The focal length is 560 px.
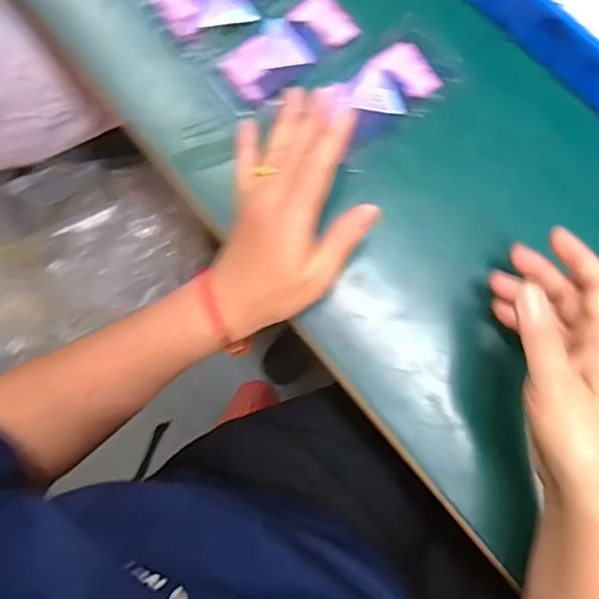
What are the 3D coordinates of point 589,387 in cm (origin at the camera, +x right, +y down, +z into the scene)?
(15.4, 4.5, 29.4)

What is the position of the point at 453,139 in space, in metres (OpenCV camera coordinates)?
(0.120, -0.126, 0.417)

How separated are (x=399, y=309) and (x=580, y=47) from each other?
23.0 centimetres

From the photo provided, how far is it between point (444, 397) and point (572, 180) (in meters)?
0.190

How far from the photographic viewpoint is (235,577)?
0.293 m

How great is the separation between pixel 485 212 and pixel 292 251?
16.4cm

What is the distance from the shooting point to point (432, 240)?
1.385 ft

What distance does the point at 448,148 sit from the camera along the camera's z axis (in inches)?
16.45

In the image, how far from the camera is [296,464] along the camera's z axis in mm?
557

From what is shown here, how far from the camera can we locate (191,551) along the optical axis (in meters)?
0.290

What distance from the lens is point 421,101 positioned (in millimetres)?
415

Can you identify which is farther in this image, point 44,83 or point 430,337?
point 44,83

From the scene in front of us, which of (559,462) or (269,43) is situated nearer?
(559,462)

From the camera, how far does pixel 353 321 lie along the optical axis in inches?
16.48

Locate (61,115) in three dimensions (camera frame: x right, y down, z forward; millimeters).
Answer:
(-275, -218, 660)

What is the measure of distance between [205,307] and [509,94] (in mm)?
278

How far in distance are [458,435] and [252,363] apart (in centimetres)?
73.2

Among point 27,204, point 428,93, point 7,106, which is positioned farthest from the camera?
point 27,204

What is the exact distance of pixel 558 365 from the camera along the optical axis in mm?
293

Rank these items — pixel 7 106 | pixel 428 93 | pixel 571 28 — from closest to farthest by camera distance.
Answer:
1. pixel 571 28
2. pixel 428 93
3. pixel 7 106

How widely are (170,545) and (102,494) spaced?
4.8cm

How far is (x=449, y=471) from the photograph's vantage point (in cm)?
40.4

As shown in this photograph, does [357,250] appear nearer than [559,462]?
No
